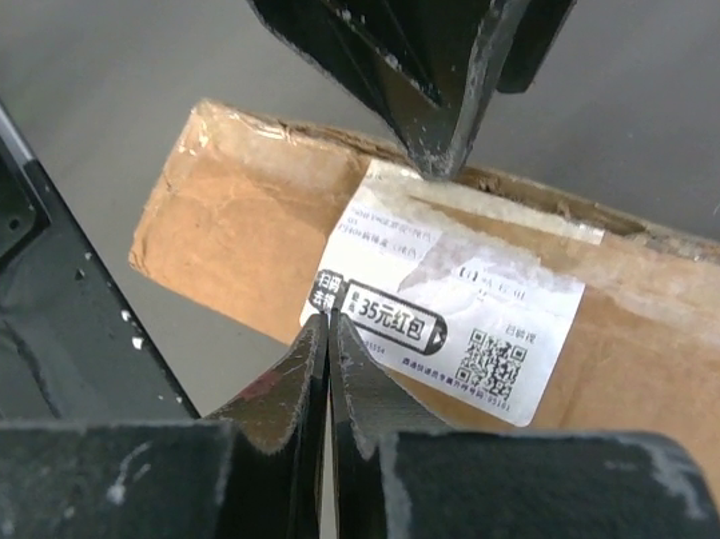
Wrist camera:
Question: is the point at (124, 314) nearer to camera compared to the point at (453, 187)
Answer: no

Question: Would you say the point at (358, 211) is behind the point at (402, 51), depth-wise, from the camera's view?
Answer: yes

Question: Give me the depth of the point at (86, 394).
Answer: approximately 26.0 centimeters

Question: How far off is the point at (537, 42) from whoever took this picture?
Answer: approximately 15.9 centimeters

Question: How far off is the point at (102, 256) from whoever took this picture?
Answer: approximately 27.8 centimeters

